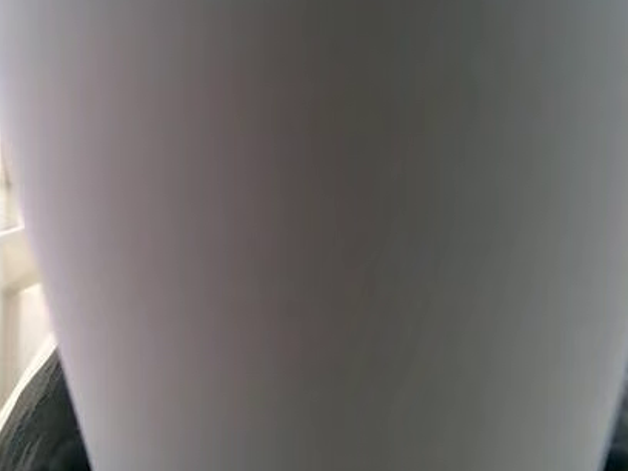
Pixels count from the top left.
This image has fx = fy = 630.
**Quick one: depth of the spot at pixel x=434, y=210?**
The spot at pixel x=434, y=210 sits about 4.7 cm away.

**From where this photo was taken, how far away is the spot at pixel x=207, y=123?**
I'd say 4.4 cm.

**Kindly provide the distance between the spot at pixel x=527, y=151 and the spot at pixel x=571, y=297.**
Just about 1.5 cm.

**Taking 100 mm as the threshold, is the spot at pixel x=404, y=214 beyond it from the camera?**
No

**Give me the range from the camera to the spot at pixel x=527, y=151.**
Depth: 4.6 cm.

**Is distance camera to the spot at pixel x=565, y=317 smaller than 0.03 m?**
No

